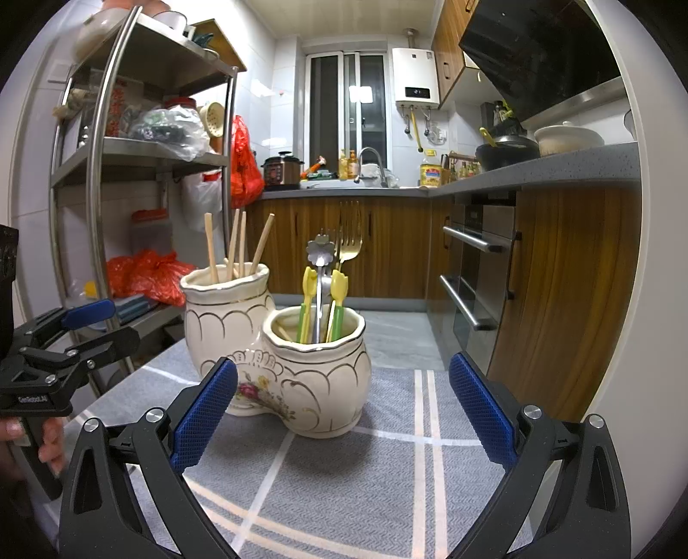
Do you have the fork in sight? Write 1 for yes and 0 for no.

1

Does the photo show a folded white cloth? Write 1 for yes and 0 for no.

0

